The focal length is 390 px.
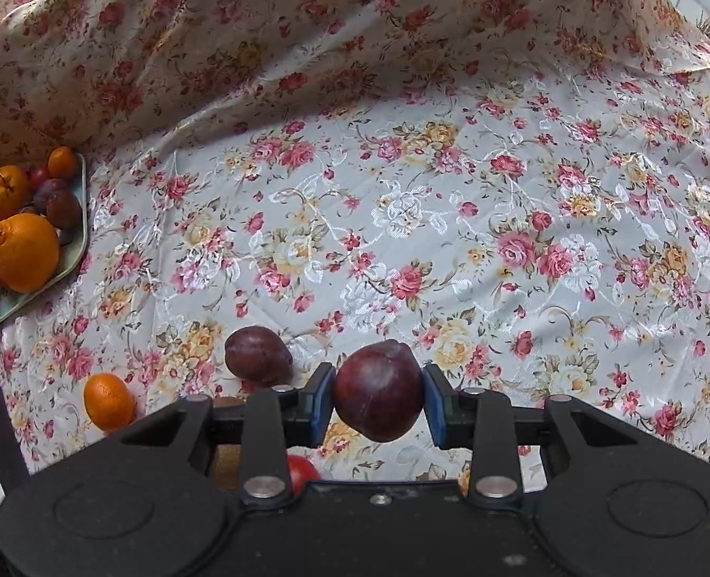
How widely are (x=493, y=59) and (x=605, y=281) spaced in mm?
227

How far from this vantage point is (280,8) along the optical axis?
0.253 metres

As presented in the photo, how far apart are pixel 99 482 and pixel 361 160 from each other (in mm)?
281

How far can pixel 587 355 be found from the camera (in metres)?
0.227

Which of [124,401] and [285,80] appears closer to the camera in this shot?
[124,401]

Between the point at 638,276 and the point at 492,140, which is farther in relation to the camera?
the point at 492,140

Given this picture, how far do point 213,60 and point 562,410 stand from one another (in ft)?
1.125

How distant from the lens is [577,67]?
0.317 meters

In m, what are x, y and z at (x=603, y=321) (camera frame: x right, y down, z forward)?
(0.170, 0.024, 0.233)

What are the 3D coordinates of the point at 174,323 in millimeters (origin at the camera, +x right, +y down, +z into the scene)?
(-129, 25, 260)

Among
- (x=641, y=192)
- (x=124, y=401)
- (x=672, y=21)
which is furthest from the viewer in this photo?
(x=672, y=21)

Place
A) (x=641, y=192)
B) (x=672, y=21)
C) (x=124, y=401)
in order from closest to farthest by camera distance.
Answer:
(x=124, y=401) < (x=641, y=192) < (x=672, y=21)

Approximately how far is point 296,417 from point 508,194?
244 mm

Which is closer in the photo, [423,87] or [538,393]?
[538,393]

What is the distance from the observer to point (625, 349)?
22.4 centimetres

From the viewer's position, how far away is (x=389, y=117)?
311mm

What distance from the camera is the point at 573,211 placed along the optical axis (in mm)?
261

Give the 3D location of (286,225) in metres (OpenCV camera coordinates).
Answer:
(-0.049, -0.045, 0.280)

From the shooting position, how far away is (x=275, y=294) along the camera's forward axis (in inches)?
10.28

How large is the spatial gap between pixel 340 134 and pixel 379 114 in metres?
0.040

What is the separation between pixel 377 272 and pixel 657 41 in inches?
18.83

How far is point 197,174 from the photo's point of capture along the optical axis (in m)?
0.305

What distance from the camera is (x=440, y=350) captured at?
0.239 meters
